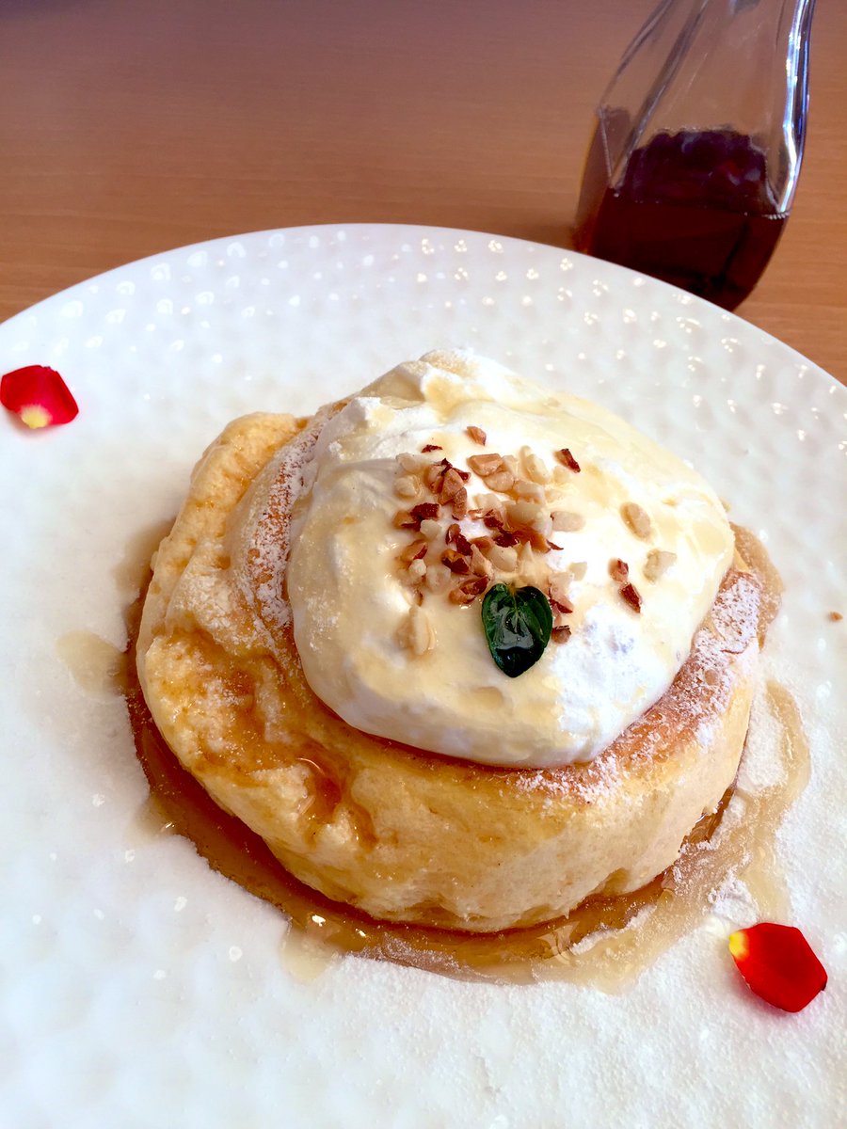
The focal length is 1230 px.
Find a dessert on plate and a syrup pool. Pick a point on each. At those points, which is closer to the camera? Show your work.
Dessert on plate: at (454, 644), depth ~ 22.2 cm
Syrup pool: at (536, 948), depth ~ 24.6 cm
Depths: 22.2 < 24.6
Closer: dessert on plate
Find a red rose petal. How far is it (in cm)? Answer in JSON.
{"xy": [778, 964], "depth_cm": 23.9}
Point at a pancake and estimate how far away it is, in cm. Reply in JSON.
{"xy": [395, 786], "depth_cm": 22.9}
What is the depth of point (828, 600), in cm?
29.5
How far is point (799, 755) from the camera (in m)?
0.273
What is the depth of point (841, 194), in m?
0.443
